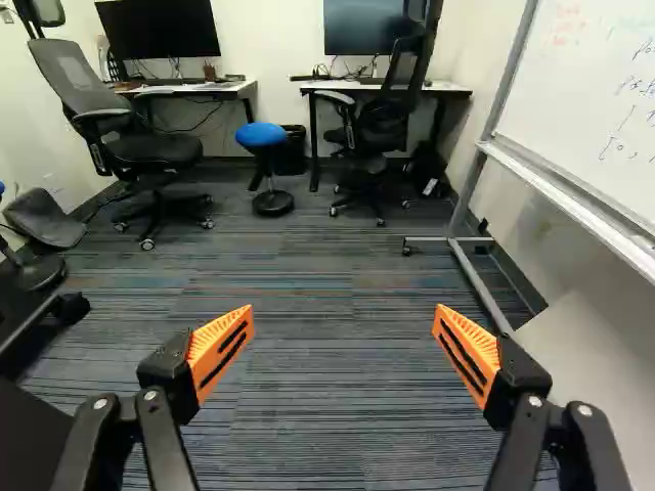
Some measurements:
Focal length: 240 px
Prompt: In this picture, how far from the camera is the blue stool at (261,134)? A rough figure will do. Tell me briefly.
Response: The blue stool at (261,134) sits 151 centimetres from the camera.

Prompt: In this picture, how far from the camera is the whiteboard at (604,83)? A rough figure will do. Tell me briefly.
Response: The whiteboard at (604,83) sits 61 centimetres from the camera.

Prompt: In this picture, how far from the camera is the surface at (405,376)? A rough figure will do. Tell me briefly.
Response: The surface at (405,376) sits 98 centimetres from the camera.

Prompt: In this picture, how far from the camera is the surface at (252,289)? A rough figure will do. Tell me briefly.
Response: The surface at (252,289) sits 132 centimetres from the camera.

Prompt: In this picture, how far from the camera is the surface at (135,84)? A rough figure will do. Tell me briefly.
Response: The surface at (135,84) sits 185 centimetres from the camera.

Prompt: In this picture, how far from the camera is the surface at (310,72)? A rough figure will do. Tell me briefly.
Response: The surface at (310,72) sits 211 centimetres from the camera.

